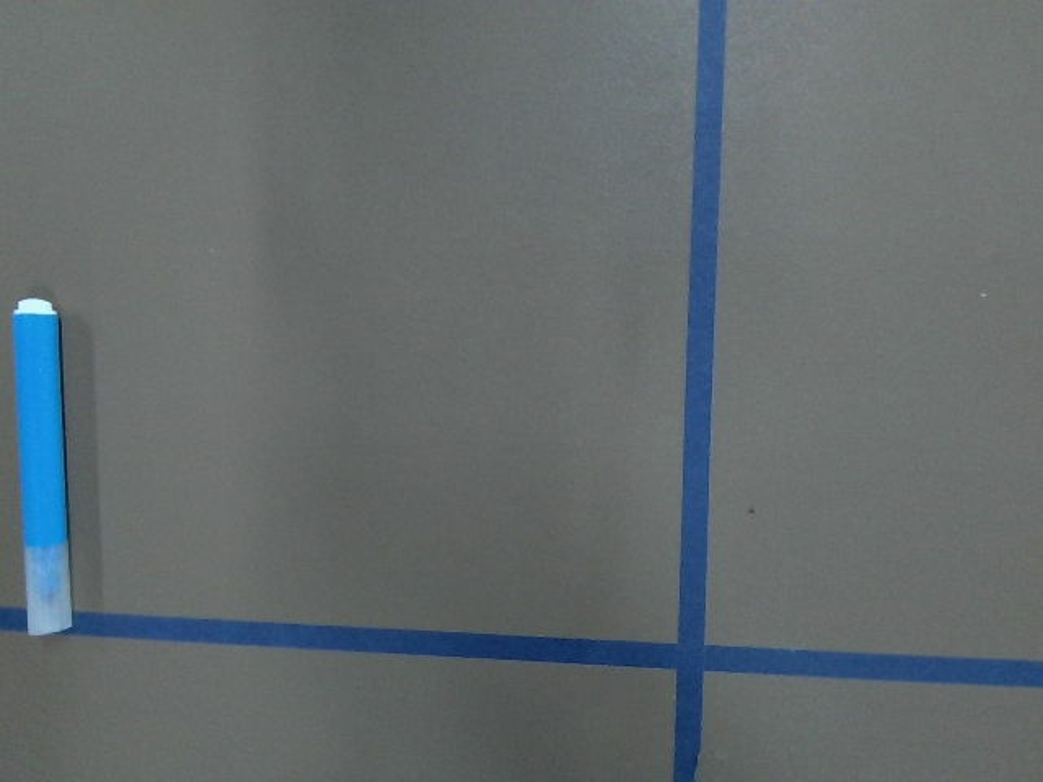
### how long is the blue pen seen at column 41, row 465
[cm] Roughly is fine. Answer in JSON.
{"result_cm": 14}

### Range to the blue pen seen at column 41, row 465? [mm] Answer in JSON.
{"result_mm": 298}

